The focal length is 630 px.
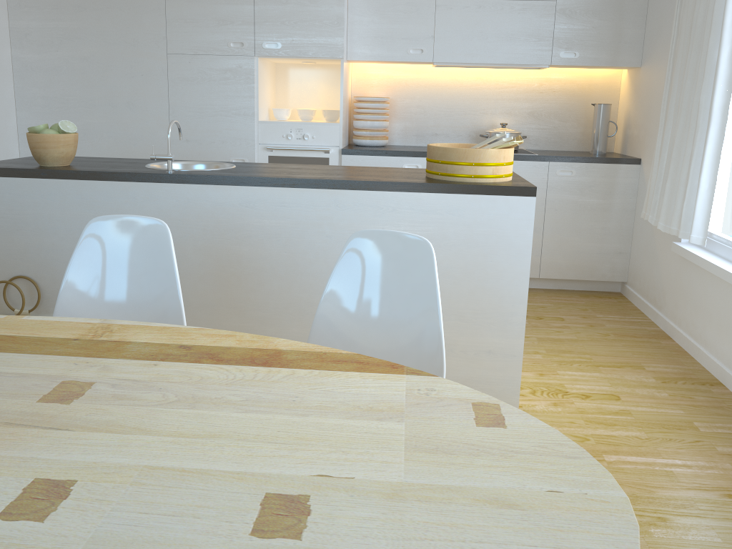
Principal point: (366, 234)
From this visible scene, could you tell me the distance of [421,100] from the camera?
480 cm

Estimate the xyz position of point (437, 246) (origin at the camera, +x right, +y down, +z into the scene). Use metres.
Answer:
(0.29, 0.05, 2.59)

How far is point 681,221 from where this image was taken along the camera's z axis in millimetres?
3250

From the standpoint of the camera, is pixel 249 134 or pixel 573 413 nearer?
pixel 573 413

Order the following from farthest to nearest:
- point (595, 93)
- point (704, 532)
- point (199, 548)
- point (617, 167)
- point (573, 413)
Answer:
point (595, 93)
point (617, 167)
point (573, 413)
point (704, 532)
point (199, 548)

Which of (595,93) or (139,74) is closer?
(139,74)

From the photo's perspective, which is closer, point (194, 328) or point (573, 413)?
point (194, 328)

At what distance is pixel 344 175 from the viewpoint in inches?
107

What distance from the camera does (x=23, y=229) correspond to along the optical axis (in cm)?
270

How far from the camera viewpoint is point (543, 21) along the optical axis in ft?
14.0

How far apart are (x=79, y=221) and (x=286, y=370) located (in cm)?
179

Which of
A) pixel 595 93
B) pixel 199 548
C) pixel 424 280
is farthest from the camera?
pixel 595 93

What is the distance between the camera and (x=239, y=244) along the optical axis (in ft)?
8.66

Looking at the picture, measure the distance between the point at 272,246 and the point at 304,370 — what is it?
1411mm

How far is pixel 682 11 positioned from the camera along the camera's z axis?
3505mm

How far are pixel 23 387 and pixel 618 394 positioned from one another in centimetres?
250

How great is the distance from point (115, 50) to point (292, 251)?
2.55m

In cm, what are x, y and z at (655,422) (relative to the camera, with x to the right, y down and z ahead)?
(119, 77, 261)

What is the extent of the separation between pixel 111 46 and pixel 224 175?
2.30 metres

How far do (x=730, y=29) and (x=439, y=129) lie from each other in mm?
2186

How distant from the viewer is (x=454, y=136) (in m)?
4.84

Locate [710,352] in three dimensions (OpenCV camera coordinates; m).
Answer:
(1.72, 0.58, 3.15)

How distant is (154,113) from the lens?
437 centimetres
